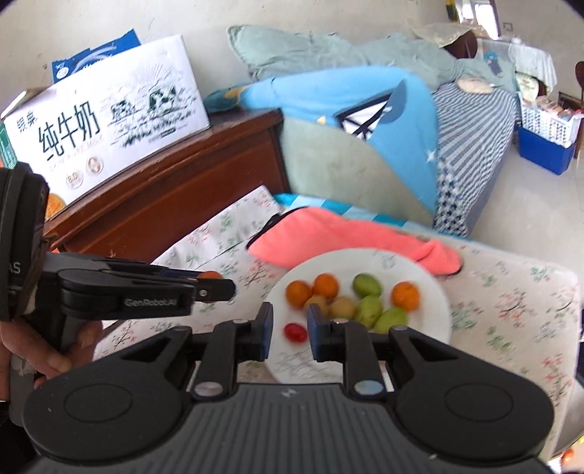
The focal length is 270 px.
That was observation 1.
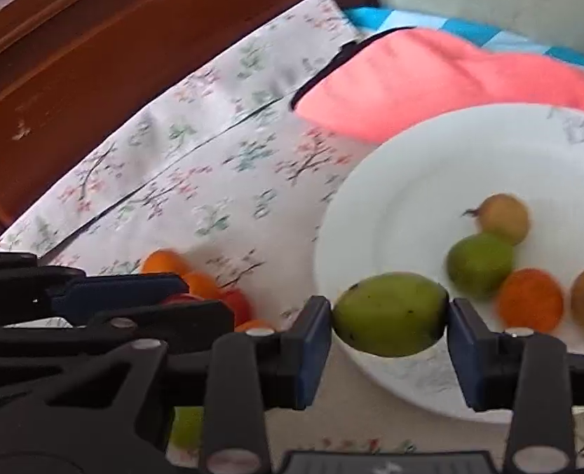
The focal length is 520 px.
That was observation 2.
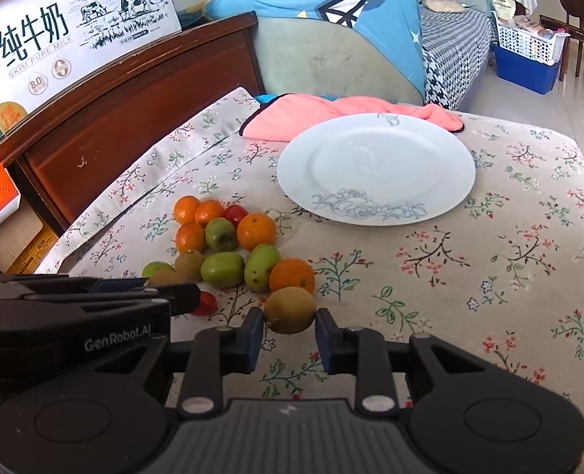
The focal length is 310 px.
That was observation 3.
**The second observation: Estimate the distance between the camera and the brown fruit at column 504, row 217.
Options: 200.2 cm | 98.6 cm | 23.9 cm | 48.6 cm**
23.9 cm

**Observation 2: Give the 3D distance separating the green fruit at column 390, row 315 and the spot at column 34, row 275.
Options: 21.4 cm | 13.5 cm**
13.5 cm

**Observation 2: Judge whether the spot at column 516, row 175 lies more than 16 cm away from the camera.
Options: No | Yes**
Yes

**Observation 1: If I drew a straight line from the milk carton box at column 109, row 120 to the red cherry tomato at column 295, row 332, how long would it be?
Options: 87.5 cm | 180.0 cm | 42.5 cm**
42.5 cm

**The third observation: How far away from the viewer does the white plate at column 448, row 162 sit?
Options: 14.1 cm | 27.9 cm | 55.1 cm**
27.9 cm

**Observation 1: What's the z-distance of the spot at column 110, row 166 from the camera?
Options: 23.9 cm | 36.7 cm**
36.7 cm

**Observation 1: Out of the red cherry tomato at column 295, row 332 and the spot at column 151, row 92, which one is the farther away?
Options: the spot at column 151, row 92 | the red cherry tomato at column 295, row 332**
the spot at column 151, row 92

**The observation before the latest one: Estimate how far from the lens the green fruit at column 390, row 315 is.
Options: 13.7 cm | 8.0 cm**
13.7 cm

